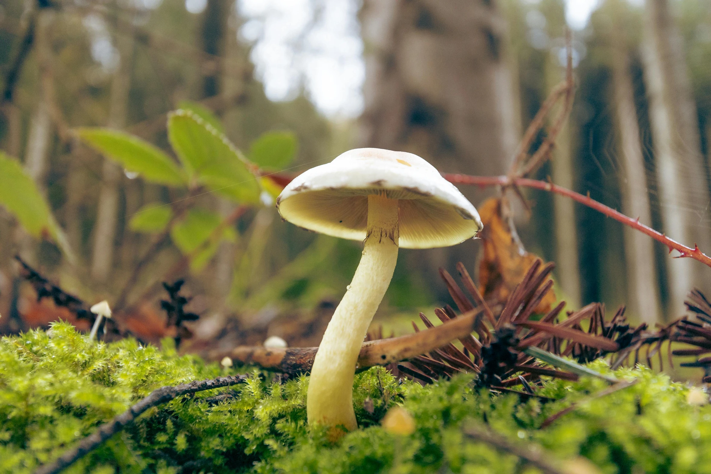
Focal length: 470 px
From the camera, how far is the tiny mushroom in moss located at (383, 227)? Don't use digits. eleven centimetres
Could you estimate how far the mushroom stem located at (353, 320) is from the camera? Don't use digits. ten centimetres
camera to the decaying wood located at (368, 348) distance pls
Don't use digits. ten centimetres
